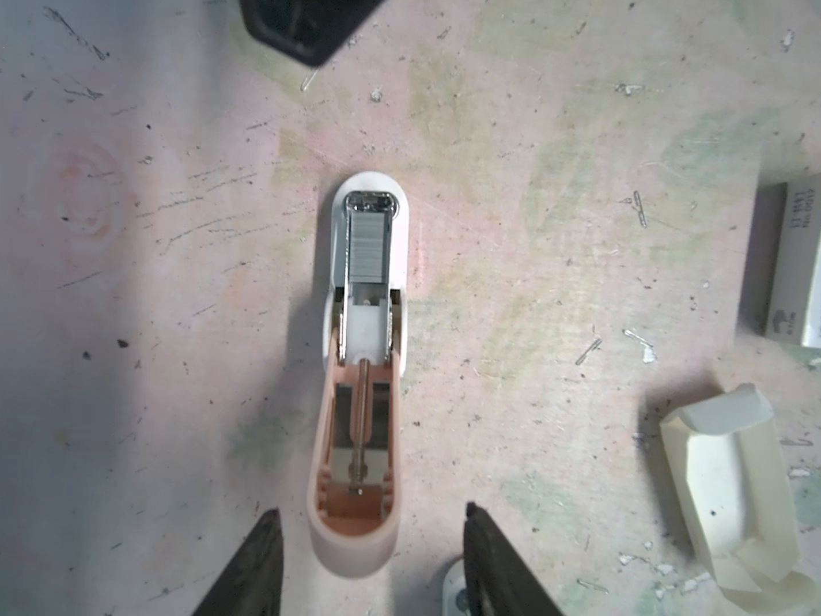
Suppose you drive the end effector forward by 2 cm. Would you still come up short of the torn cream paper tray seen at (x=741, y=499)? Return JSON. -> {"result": true}
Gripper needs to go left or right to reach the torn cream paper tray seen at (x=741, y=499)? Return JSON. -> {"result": "right"}
